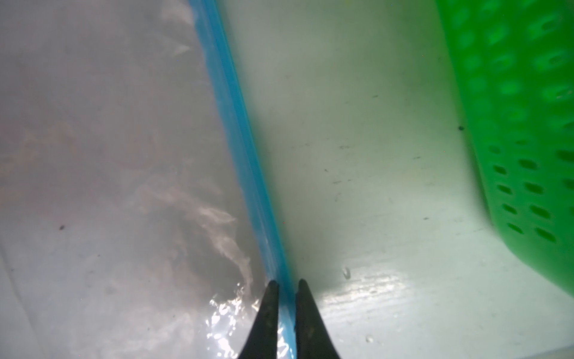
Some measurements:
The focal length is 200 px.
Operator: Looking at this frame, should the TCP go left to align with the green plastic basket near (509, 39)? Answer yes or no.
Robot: no
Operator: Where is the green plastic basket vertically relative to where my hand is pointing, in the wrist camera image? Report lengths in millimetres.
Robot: The up/down move of the end effector in its own frame that lines it up with the green plastic basket is 94 millimeters up.
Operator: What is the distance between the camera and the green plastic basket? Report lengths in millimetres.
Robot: The camera is separated from the green plastic basket by 56 millimeters.
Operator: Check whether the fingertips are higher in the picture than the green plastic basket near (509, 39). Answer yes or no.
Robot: No.
